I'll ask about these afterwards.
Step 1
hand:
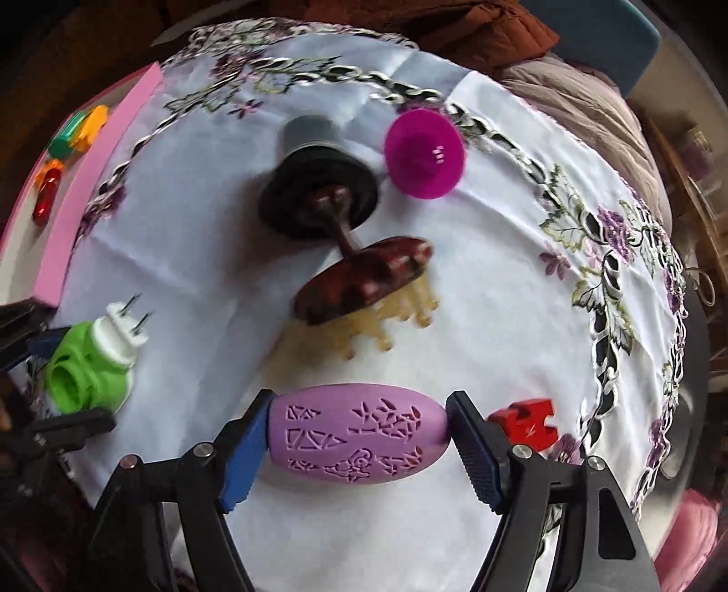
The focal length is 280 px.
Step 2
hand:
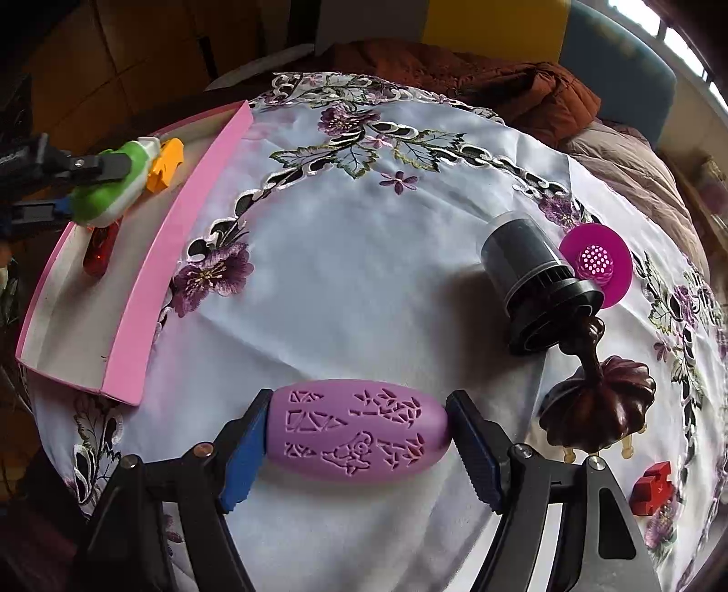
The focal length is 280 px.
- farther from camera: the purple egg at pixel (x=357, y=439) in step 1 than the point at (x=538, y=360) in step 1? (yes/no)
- No
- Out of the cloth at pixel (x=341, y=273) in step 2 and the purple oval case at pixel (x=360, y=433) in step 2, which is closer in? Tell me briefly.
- The purple oval case is nearer the lens.
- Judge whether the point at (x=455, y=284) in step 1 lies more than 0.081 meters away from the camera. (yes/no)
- Yes
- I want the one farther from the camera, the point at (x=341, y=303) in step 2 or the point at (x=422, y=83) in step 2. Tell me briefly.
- The more distant is the point at (x=422, y=83) in step 2.
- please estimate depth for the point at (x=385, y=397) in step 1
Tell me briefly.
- Roughly 0.099 meters from the viewpoint.
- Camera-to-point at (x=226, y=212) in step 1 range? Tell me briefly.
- Its depth is about 0.146 meters.
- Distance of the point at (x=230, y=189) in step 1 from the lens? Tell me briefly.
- Close to 0.149 meters.
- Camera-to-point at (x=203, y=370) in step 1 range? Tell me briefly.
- 0.127 meters, roughly.
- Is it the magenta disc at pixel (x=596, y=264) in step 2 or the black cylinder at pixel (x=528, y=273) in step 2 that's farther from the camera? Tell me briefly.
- Probably the magenta disc.
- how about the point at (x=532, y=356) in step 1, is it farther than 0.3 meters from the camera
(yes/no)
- No
